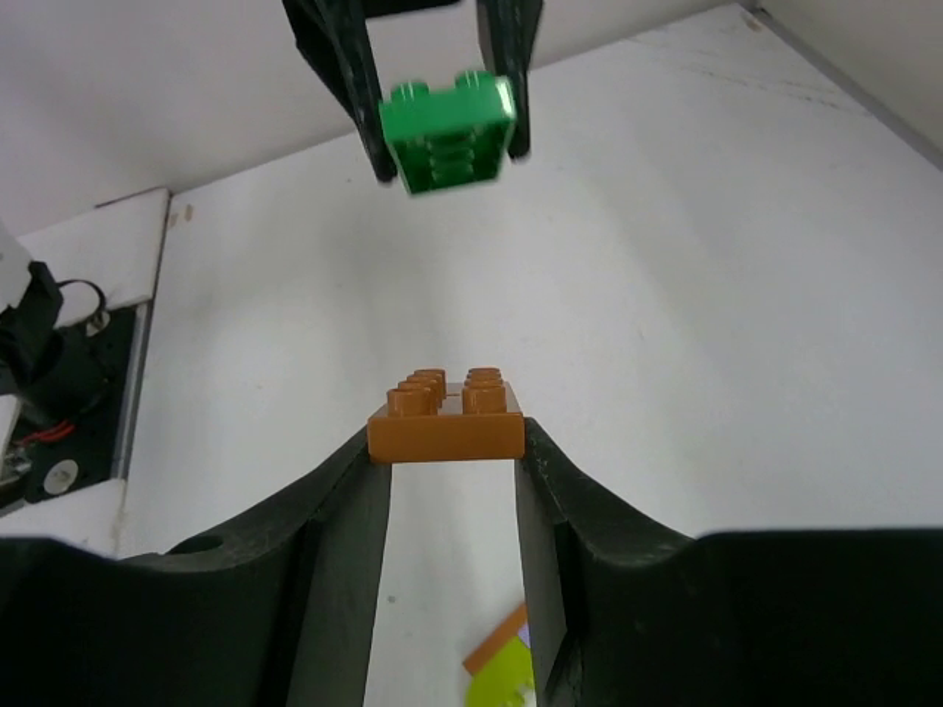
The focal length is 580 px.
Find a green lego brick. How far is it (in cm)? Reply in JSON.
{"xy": [447, 139], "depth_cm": 13.6}
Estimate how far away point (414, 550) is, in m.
0.381
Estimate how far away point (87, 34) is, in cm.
55.3
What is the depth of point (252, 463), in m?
0.451
